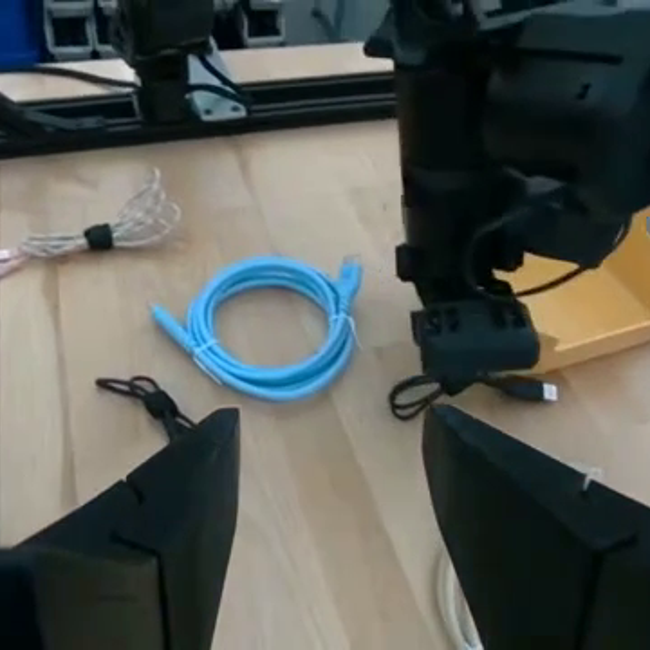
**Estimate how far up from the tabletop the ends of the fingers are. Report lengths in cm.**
The drop is 27.1 cm.

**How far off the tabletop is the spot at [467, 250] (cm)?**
It's 15.5 cm up.

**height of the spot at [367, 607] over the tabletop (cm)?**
Its height is 0.0 cm.

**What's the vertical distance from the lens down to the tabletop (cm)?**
It's 36.6 cm up.

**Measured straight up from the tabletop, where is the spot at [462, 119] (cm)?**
Its height is 22.1 cm.

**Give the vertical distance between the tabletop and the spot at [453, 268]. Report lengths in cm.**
It's 14.1 cm up.

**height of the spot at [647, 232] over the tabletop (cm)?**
Its height is 6.4 cm.

